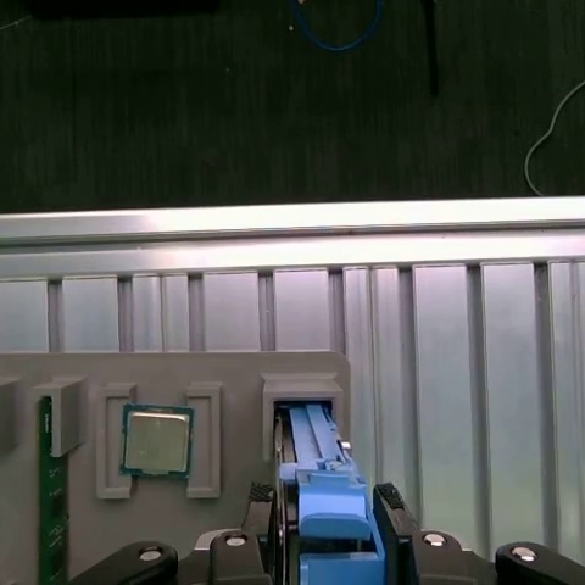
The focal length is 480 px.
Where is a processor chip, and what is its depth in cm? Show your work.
Pixel: (157, 432)
Edges: (156, 476), (158, 406)
Apparent size = √((158 - 156)² + (476 - 406)²) = 70 px
Actual size ≈ 3.6 cm
Depth = focal length · actual size / apparent size = 480 · 3.6 / 70 = 24.7 cm
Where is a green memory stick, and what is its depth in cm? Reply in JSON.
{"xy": [53, 468], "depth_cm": 24.3}
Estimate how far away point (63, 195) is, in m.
1.087
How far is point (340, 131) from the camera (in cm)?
109.9
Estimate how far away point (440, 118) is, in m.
1.107
